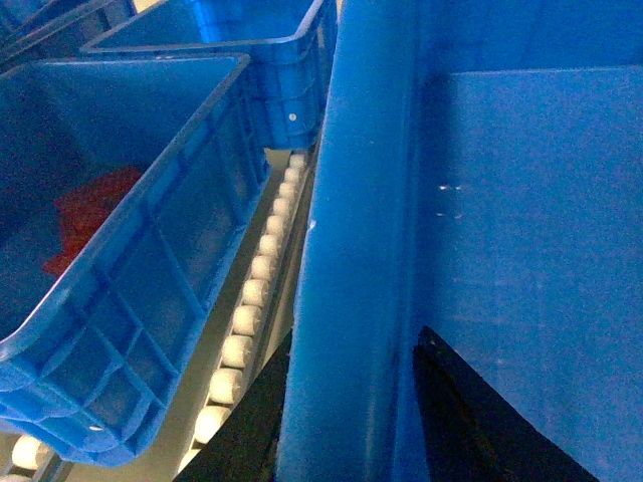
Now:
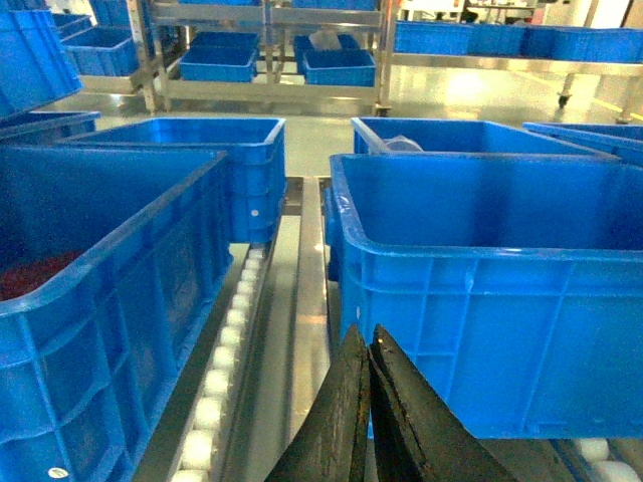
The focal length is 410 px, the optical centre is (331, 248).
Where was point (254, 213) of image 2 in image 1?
[292, 117]
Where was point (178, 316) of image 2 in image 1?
[203, 262]
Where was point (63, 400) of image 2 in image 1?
[82, 388]
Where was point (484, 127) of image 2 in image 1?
out of view
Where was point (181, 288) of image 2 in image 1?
[204, 234]
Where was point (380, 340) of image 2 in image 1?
on the gripper
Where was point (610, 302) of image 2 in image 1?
out of view
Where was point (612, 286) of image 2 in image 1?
out of view
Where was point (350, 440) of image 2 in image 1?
on the gripper
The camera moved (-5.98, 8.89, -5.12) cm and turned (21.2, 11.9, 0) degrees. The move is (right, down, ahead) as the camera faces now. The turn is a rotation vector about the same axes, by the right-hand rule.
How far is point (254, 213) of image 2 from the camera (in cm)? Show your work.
In image 1: (292, 117)
Lens distortion: small
Corrected for the turn = (292, 117) rotated by (-21.2, -11.9, 0) degrees = (206, 271)
Disparity in y = 271 - 213 = 58 px
Pixels from centre = 271 - 248 = 23 px
Depth = (focal length * move down - pixels from centre * move ahead) / disparity = (410 * 8.89 - 23 * (-5.12)) / 58 = (3644.9 - (-117.76)) / 58 = 3762.66 / 58 = 64.9 cm
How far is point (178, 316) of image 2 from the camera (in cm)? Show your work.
In image 1: (203, 262)
Lens distortion: small
Corrected for the turn = (203, 262) rotated by (-21.2, -11.9, 0) degrees = (83, 434)
Disparity in y = 434 - 316 = 118 px
Pixels from centre = 434 - 248 = 186 px
Depth = (focal length * move down - pixels from centre * move ahead) / disparity = (410 * 8.89 - 186 * (-5.12)) / 118 = (3644.9 - (-952.32)) / 118 = 4597.22 / 118 = 39.0 cm
